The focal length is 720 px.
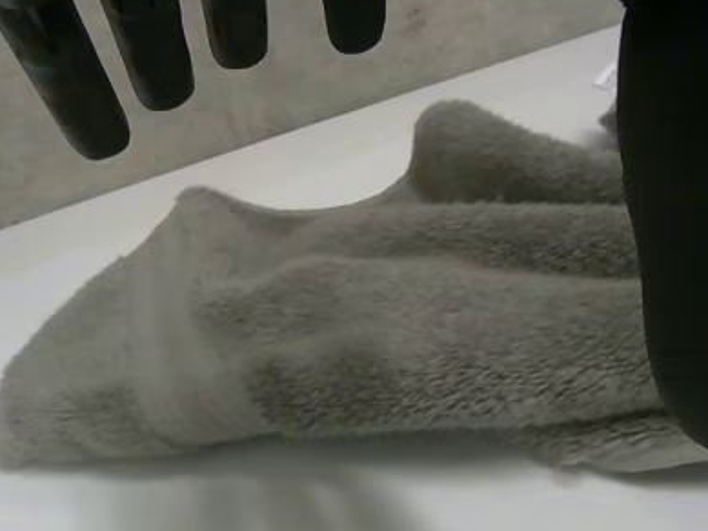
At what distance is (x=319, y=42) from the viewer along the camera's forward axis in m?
0.724

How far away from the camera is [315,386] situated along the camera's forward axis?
0.757ft

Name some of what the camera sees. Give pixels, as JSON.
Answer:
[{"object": "towel", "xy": [392, 320]}]

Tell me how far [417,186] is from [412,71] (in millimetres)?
400

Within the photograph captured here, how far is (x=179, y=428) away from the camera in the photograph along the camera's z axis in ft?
0.820

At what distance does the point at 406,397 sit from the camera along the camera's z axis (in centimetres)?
22.0

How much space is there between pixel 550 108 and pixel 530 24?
27.8cm

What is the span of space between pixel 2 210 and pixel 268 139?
10.04 inches

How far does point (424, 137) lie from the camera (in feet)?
1.281

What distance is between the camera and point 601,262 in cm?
27.9

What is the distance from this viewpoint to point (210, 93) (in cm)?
69.7

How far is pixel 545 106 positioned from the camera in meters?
0.590

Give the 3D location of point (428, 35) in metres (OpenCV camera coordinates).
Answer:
(0.080, -0.244, 0.769)

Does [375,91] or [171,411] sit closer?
[171,411]

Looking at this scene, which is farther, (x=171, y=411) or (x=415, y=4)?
(x=415, y=4)

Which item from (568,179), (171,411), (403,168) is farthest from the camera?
(403,168)

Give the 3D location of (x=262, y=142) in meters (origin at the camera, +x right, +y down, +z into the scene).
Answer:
(-0.090, -0.121, 0.719)

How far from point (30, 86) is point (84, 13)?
0.079 m
